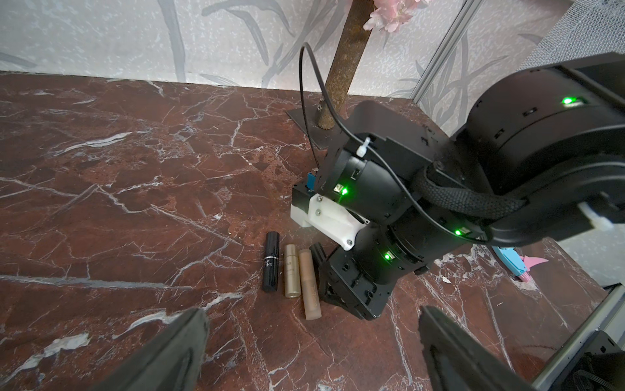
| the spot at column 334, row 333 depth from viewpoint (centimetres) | 27.8 |
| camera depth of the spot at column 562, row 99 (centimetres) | 10.7 |
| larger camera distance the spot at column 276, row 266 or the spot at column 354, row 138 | spot at column 276, row 266 |
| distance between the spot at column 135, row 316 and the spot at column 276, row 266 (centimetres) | 15.7 |
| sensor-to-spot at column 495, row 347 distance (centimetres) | 32.6 |
